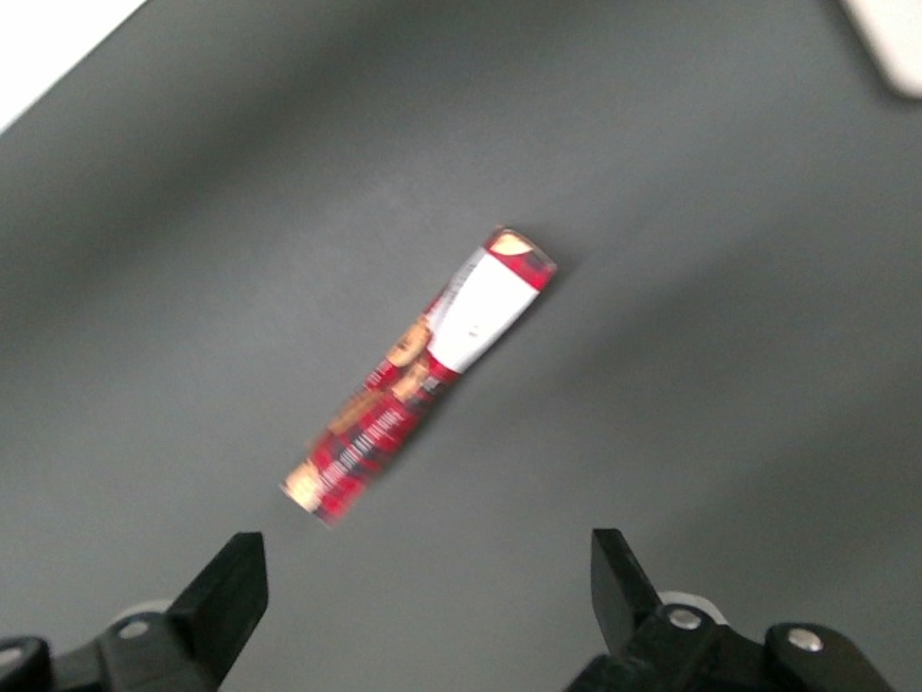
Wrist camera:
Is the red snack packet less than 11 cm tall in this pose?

Yes

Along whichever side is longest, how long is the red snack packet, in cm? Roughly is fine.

Approximately 25 cm

